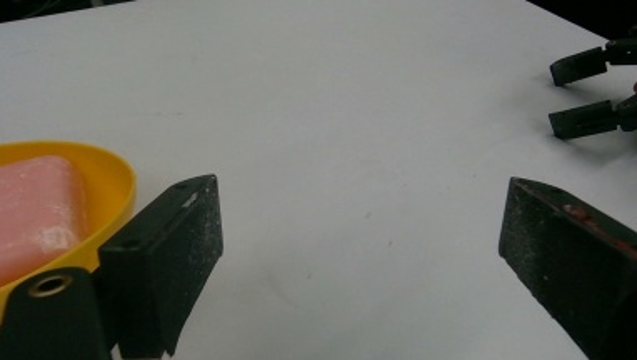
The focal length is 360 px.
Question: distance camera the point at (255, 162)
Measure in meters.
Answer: Roughly 0.240 m.

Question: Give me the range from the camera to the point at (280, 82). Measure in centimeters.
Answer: The camera is 29.7 cm from the point at (280, 82).

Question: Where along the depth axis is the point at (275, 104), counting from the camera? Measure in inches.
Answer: The point at (275, 104) sits about 11.0 in away.

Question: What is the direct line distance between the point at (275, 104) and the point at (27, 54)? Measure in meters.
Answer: Around 0.206 m.

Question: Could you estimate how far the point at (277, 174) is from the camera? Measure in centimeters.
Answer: About 23.4 cm from the camera.

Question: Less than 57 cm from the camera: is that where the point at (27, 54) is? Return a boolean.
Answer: True

